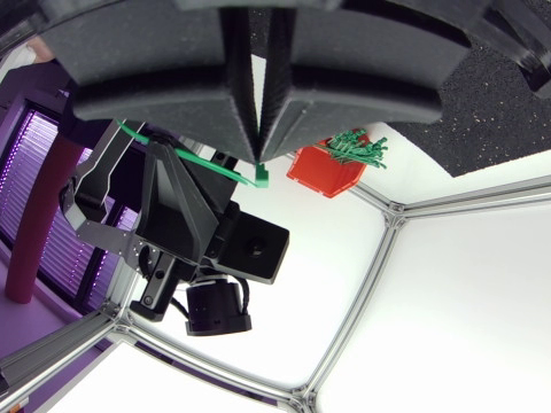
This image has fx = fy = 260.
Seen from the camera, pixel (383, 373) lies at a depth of 54.2 cm.
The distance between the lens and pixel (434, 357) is 42.3 cm.
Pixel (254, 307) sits 77.2 cm from the camera.
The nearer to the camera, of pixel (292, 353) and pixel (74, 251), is pixel (292, 353).
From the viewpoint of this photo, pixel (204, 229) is 15.0 cm away.
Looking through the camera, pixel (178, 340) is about 72.4 cm away.
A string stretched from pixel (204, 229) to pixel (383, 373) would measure 66.5 cm.
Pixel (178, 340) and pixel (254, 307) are 27.9 cm apart.
